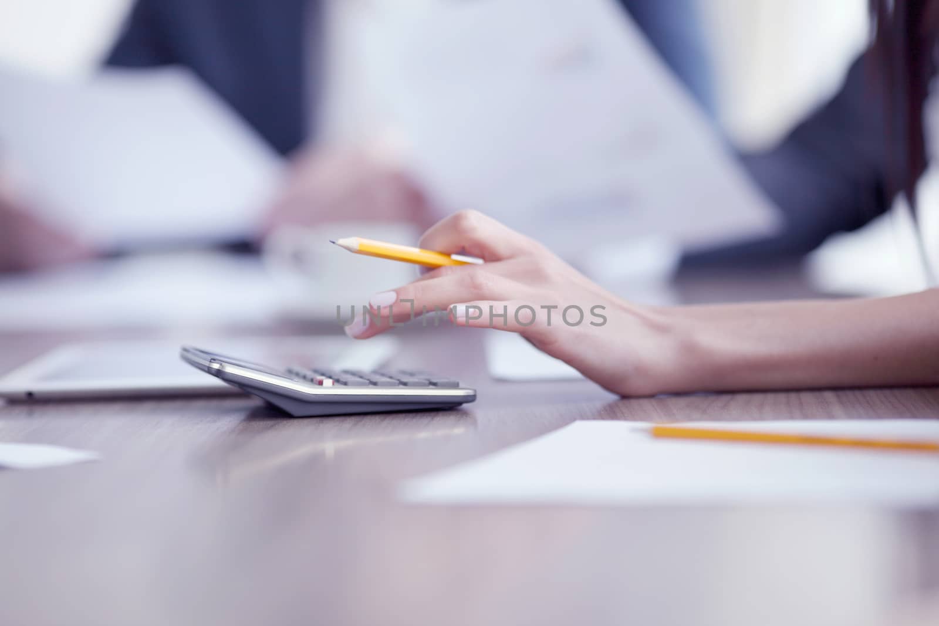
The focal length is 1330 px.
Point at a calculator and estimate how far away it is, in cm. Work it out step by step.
Location: (334, 388)
Edges: (179, 354), (475, 399)
Span in the image = sqrt((475 - 179)^2 + (399 - 354)^2) = 299 px
True span ≈ 15.0 cm
Distance = focal length * true span / span in the image = 1330 * 15.0 / 299 = 66.7 cm
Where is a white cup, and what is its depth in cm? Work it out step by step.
Location: (335, 264)
Edges: (270, 270), (416, 244)
Span in the image = sqrt((416 - 270)^2 + (270 - 244)^2) = 148 px
True span ≈ 12.0 cm
Distance = focal length * true span / span in the image = 1330 * 12.0 / 148 = 107.8 cm
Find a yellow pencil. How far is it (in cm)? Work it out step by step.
Location: (403, 253)
Edges: (330, 240), (480, 263)
Span in the image = sqrt((480 - 330)^2 + (263 - 240)^2) = 152 px
True span ≈ 7.8 cm
Distance = focal length * true span / span in the image = 1330 * 7.8 / 152 = 68.2 cm
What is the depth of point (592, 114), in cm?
126.9
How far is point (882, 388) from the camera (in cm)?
70.5
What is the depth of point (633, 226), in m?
1.304
